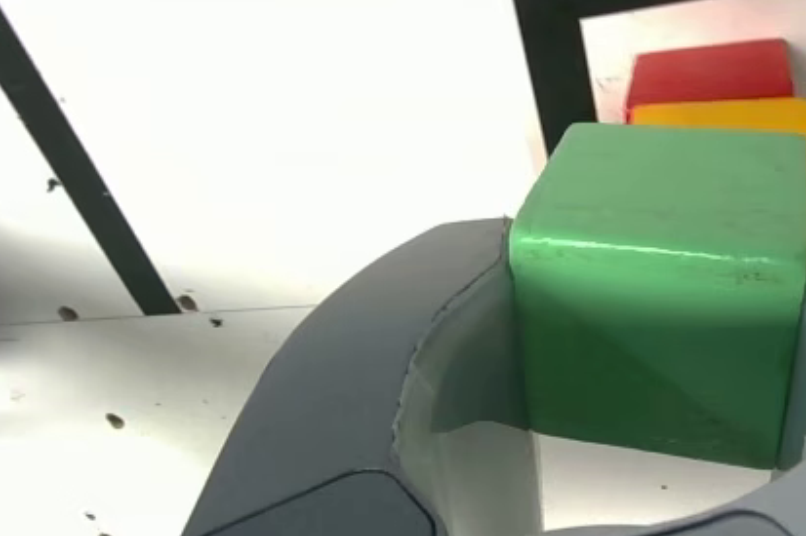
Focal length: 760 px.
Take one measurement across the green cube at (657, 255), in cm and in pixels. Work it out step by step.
Real size ≈ 5.0 cm
Edge pixels: (645, 449), (666, 126)
Size in pixels = √((666 - 645)² + (449 - 126)²) = 324 px
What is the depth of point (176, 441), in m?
0.373
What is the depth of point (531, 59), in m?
0.225
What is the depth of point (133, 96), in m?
0.260
